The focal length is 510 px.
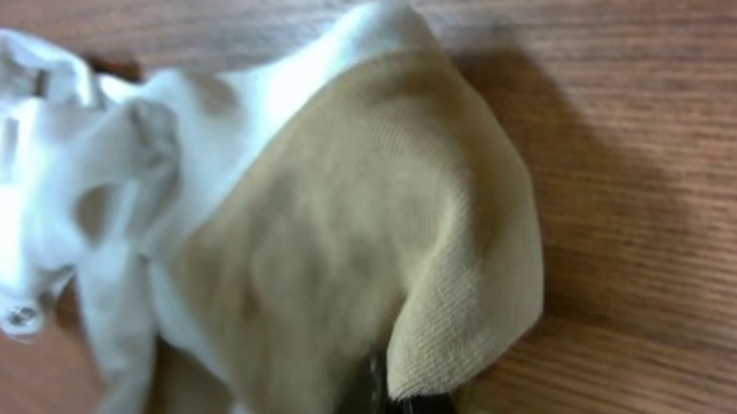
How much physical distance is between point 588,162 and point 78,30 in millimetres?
208

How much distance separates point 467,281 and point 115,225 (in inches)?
4.48

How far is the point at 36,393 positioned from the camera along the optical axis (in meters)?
0.267

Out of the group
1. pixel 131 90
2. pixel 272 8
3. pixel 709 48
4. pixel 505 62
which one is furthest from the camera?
pixel 131 90

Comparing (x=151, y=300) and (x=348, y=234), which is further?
(x=151, y=300)

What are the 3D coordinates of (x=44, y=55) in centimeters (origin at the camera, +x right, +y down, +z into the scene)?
(-11.5, -5.4, 18.4)

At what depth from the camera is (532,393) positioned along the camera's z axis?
0.115 meters

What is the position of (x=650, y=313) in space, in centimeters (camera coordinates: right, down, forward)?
(5.7, 2.2, 9.8)

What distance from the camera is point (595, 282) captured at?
4.10 inches

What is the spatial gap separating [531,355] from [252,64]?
0.115 metres

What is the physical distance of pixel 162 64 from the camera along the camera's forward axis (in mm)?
181

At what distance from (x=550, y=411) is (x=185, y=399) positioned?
4.29 inches

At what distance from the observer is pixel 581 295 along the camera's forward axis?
10.6 centimetres

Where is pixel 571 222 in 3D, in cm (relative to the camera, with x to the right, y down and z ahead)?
(4.4, 0.3, 10.6)

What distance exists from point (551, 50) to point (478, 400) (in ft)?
0.275

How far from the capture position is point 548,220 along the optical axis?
0.356ft

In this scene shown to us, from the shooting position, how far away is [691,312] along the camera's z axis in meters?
0.094

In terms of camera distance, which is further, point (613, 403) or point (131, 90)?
point (131, 90)

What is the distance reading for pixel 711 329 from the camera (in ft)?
0.303

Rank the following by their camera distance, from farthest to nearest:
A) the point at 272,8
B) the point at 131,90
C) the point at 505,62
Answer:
1. the point at 131,90
2. the point at 272,8
3. the point at 505,62

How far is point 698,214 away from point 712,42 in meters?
0.032

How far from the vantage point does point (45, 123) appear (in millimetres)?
162

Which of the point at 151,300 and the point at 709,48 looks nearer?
the point at 709,48
